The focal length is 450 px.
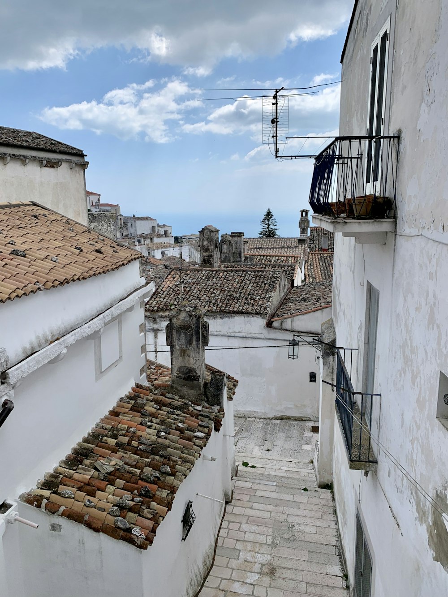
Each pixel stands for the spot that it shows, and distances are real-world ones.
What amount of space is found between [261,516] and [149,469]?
17.3 ft

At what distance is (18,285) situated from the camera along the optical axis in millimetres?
5664

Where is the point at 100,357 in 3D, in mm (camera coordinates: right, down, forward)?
(-2222, 1053, 8023)

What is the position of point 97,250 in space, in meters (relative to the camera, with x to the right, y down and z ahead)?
(-2.49, -0.94, 8.80)

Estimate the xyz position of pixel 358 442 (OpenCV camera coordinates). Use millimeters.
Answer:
(1967, 2109, 6559)

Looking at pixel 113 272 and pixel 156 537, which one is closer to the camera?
pixel 156 537

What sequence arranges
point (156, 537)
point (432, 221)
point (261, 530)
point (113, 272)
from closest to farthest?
point (432, 221), point (156, 537), point (113, 272), point (261, 530)

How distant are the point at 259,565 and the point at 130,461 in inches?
169

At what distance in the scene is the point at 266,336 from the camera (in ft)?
58.6

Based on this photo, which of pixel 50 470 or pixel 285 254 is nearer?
pixel 50 470

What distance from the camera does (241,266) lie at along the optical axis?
28.7 meters

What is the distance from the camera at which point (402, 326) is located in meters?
4.92

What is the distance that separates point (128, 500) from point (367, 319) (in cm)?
446

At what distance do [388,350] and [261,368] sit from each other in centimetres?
1279

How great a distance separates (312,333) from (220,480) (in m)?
7.99

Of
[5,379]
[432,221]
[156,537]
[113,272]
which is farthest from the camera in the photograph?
[113,272]

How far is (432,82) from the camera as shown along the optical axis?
396 cm

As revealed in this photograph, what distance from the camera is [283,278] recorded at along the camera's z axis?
70.2 feet

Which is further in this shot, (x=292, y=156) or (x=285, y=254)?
(x=285, y=254)

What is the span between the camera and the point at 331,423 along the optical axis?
1224 cm

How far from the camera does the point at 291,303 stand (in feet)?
64.0

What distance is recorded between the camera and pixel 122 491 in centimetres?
645

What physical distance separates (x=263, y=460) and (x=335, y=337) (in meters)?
5.46
